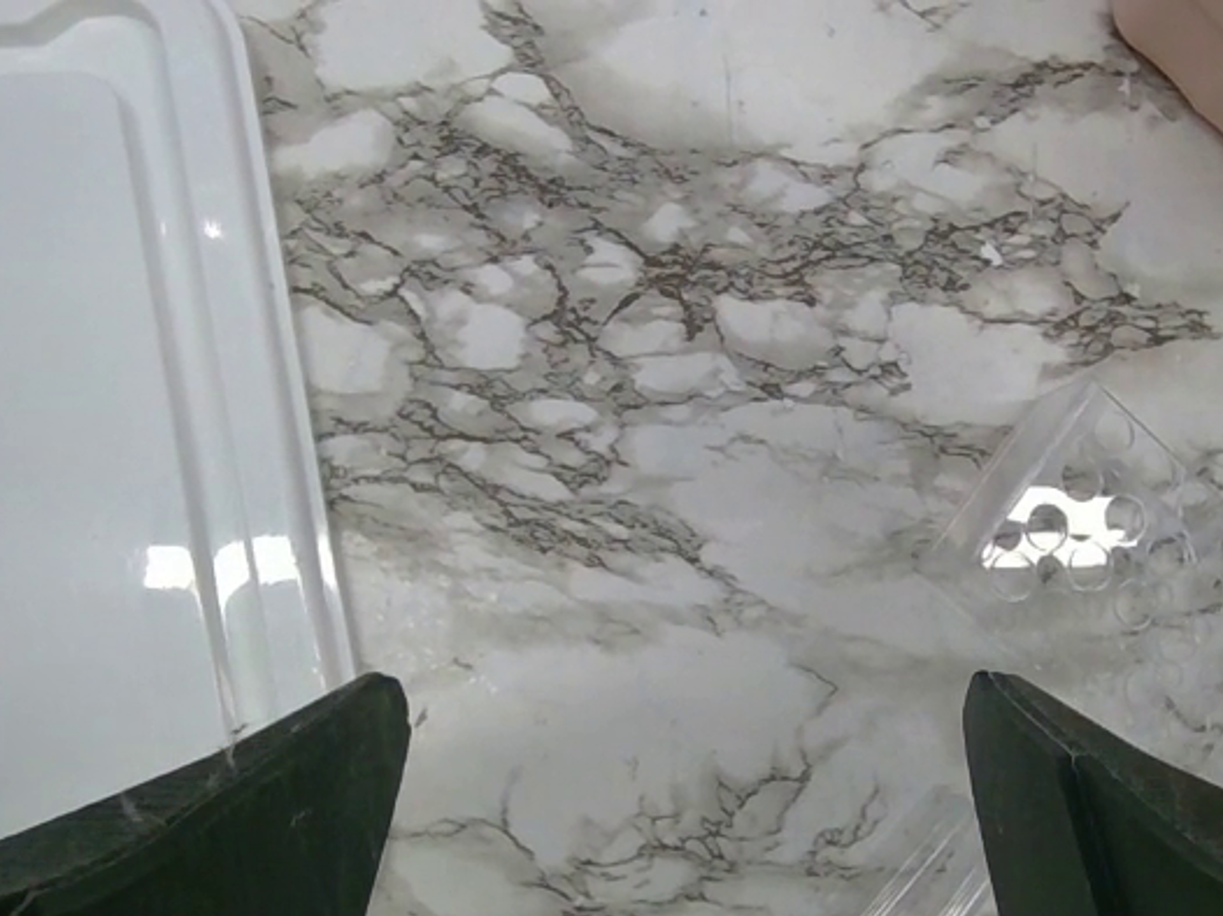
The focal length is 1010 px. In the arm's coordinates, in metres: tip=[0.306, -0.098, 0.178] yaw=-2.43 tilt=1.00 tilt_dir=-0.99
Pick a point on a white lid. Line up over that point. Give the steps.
White lid: pixel (43, 594)
Going straight down, the gripper lands at: (603, 692)
Offset right in the image ≈ -0.150 m
Offset up in the image ≈ 0.026 m
Image right, in the arm's axes = (cos(yaw), sin(yaw)) = (cos(-2.43), sin(-2.43)) = (-0.757, -0.653)
Image up, in the arm's axes = (-sin(yaw), cos(yaw)) = (0.653, -0.757)
Move = offset right × image right + offset up × image up = -0.150 × (-0.757, -0.653) + 0.026 × (0.653, -0.757) = (0.131, 0.078) m
Target = tip + move = (0.306, -0.098) + (0.131, 0.078) = (0.437, -0.020) m
Distance to move = √(0.131² + 0.078²) = 0.152 m
Lined up before moving (within 0.02 m)? 0.152 ≥ 0.02, so no
